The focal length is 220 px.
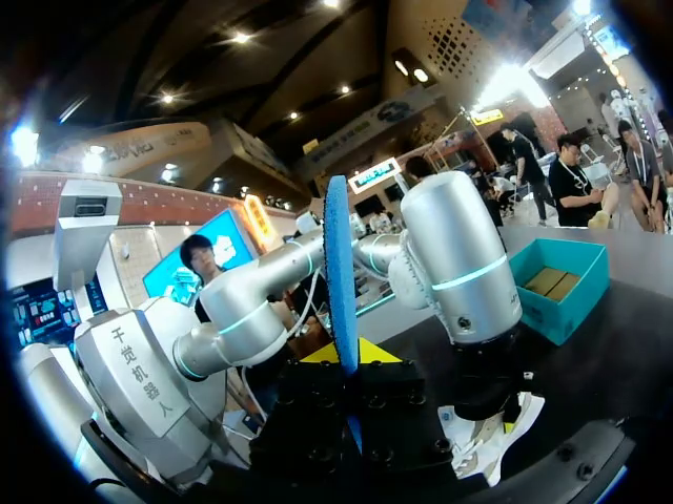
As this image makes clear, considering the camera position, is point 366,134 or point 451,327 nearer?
point 451,327

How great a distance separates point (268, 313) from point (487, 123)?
6.820m

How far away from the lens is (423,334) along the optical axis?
2.791ft

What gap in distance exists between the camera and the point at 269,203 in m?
5.822

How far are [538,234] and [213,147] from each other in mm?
5232

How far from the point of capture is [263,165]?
186.05 inches

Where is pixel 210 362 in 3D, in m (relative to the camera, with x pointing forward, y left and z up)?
(0.368, 0.304, -0.226)

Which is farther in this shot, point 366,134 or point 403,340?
point 366,134

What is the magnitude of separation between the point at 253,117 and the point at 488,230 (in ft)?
18.530

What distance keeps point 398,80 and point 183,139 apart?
18.768ft

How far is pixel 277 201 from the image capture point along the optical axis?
20.247 feet

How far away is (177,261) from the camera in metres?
1.273

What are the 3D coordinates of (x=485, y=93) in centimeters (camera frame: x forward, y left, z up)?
(383.5, -355.3, 437.7)

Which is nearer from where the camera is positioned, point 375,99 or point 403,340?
point 403,340

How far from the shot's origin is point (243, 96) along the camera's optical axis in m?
3.295

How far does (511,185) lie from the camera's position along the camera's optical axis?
11.644 ft

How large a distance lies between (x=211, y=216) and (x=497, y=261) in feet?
14.381

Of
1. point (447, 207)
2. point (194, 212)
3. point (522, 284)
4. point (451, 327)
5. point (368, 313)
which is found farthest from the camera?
point (194, 212)

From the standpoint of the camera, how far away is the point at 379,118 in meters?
5.441

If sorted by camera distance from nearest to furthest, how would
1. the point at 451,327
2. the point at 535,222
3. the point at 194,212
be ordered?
the point at 451,327
the point at 535,222
the point at 194,212

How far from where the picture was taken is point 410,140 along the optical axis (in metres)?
5.838

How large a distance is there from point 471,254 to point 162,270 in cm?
192.9

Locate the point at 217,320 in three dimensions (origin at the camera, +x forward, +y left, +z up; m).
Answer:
(0.355, 0.257, -0.120)
